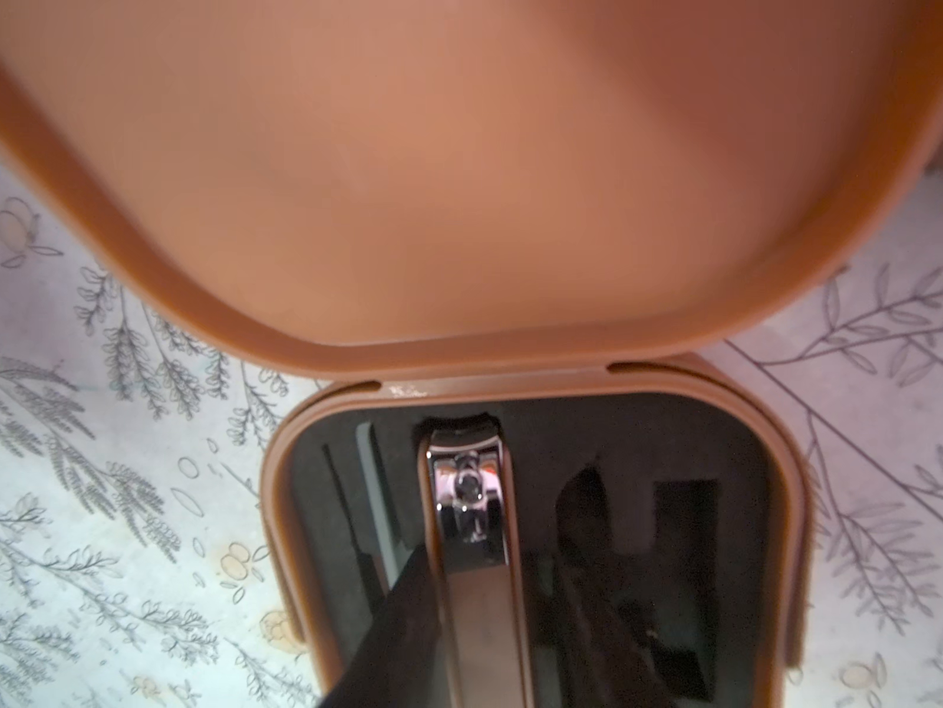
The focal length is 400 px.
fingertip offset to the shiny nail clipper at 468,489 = 6 mm to the left, then 24 mm up, then 2 mm forward
